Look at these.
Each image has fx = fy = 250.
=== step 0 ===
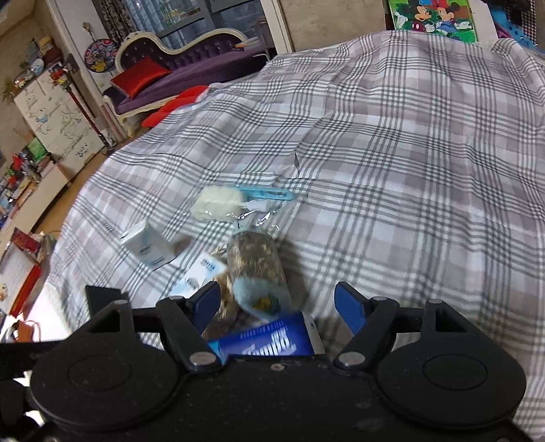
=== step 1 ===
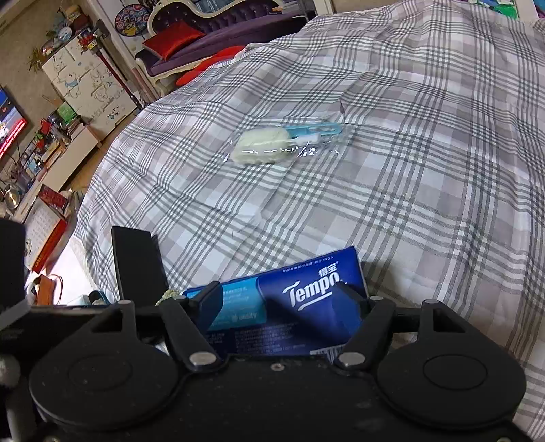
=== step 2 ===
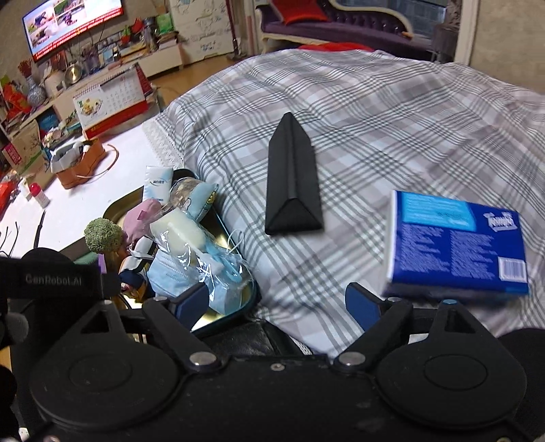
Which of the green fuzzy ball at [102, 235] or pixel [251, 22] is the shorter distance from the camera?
The green fuzzy ball at [102, 235].

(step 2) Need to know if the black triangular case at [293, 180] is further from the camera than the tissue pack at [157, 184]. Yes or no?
No.

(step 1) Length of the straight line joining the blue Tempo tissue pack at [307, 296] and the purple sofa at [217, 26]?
2.25 m.

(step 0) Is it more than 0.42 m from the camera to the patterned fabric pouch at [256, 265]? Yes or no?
No.

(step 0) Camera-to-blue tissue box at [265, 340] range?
0.18 m.

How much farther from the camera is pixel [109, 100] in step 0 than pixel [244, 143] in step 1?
1.33 m.

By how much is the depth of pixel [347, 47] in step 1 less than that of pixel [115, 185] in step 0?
0.11 m.

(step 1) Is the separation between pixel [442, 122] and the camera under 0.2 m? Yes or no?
No.

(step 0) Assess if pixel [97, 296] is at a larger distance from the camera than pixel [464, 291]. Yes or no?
Yes.

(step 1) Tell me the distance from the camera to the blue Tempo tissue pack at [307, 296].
0.16 m.

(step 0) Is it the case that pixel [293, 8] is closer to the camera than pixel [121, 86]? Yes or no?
Yes.

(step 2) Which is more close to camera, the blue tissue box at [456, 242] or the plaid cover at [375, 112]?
The blue tissue box.

